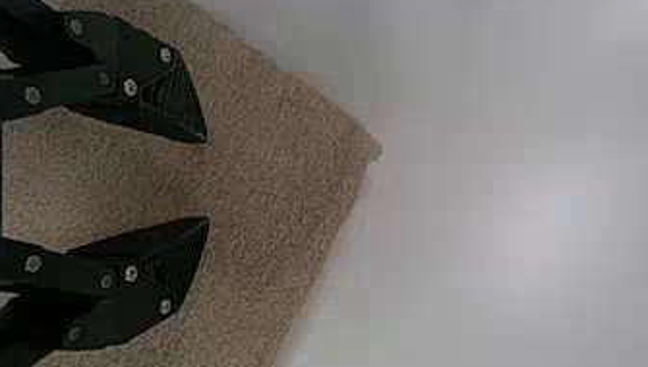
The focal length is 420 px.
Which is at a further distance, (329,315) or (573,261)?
(573,261)

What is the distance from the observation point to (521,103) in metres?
0.286

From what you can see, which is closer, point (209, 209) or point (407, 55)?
point (209, 209)

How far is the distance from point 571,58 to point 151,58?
0.298 m

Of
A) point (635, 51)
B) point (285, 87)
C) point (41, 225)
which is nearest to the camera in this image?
point (41, 225)

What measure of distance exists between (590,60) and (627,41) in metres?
0.051

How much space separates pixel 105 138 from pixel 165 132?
41mm

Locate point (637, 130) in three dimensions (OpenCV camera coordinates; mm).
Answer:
(252, -43, 318)

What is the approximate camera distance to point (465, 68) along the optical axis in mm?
275

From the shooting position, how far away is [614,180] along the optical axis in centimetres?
30.3

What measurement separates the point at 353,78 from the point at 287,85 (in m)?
0.041

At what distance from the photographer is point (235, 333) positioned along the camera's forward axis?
21.3 centimetres

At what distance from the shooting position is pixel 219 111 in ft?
0.735

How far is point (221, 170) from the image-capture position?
8.70 inches

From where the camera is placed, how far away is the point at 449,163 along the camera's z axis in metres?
0.262

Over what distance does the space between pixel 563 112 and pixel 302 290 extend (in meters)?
0.229

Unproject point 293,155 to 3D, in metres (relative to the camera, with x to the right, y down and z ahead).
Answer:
(-0.017, -0.015, 0.232)

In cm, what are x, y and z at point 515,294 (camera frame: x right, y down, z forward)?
(12.4, 7.2, 26.4)

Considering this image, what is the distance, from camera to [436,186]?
25.7 cm

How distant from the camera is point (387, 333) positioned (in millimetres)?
236

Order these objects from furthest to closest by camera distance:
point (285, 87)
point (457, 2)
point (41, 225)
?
point (457, 2) → point (285, 87) → point (41, 225)

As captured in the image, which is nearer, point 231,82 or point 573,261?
point 231,82

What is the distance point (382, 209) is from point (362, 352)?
0.263 ft
